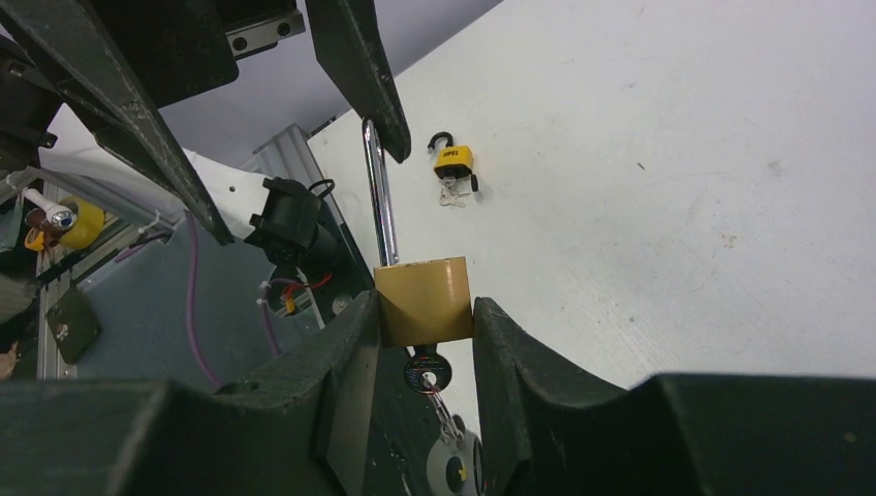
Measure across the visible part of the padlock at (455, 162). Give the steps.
Real size ≈ 5.3 cm
Edge pixels: (434, 168), (473, 157)
Apparent size = √((473 − 434)² + (168 − 157)²) = 41 px
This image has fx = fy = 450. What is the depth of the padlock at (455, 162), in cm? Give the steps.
Depth = focal length × real size ÷ apparent size = 450 × 5.3 ÷ 41 = 58.2 cm
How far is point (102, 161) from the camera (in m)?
0.413
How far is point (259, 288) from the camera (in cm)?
64.8
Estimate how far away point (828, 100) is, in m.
0.475
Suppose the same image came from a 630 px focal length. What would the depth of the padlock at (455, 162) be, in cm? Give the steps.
Depth = focal length × real size ÷ apparent size = 630 × 5.3 ÷ 41 = 81.4 cm
